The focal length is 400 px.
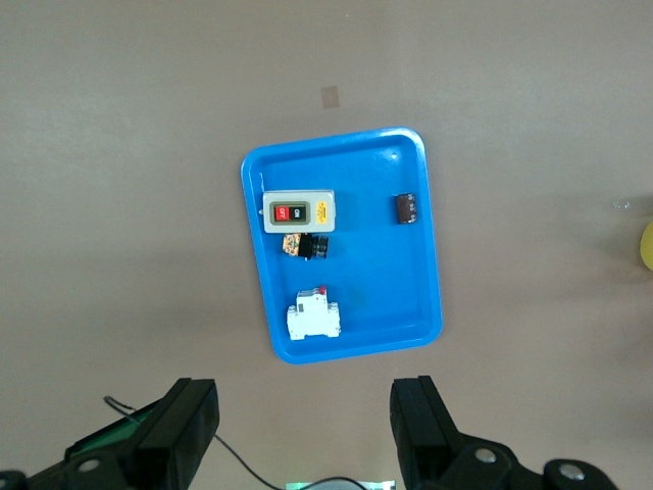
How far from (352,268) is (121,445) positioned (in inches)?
20.02

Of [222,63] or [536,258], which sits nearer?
[222,63]

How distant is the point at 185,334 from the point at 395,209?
38.4cm

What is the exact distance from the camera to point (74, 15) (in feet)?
1.77

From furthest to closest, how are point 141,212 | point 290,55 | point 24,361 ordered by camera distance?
1. point 24,361
2. point 141,212
3. point 290,55

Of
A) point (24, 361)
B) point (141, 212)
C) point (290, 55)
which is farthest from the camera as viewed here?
point (24, 361)

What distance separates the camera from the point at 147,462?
0.12 m

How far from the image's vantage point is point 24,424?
2.144 ft

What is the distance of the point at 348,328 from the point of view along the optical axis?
63.2 cm

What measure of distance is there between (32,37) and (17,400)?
0.56 metres

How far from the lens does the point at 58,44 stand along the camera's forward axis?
54.6cm

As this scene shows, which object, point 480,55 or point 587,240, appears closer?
point 480,55

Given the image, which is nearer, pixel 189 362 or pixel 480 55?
pixel 480 55

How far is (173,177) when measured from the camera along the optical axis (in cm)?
58.3

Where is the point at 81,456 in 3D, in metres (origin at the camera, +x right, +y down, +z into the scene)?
(-0.066, 0.055, 0.104)

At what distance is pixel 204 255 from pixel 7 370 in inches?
14.92

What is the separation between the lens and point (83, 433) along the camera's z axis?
2.160 feet

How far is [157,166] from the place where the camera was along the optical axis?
1.901 ft

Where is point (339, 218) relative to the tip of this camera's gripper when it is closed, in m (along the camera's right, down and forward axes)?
(0.025, -0.108, 0.435)

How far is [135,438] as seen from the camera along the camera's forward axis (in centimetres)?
11.7

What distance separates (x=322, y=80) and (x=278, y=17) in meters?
0.10

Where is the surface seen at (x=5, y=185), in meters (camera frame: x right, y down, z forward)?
(-0.480, -0.095, 0.580)

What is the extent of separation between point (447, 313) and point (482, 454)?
550mm

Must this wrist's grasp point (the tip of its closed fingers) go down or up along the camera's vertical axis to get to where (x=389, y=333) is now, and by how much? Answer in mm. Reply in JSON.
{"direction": "down", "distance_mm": 70}

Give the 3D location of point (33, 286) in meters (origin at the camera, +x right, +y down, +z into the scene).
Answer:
(-0.462, 0.058, 0.610)

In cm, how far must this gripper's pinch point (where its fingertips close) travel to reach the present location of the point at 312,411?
53.7

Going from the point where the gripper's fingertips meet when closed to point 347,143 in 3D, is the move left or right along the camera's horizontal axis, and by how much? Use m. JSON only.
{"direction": "right", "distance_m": 0.035}
